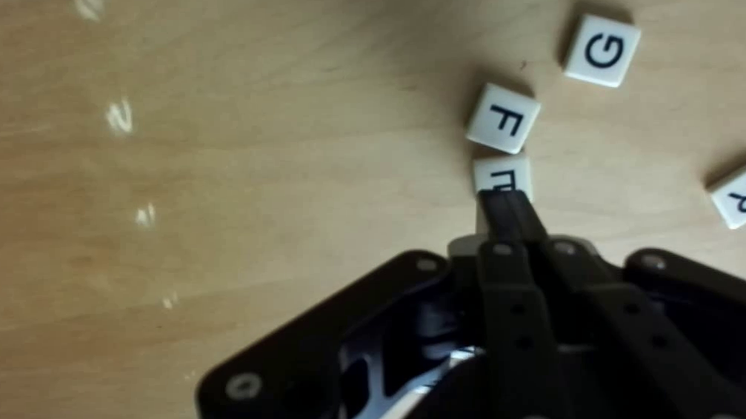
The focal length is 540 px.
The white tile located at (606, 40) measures 2 centimetres across.
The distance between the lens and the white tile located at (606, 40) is 16 centimetres.
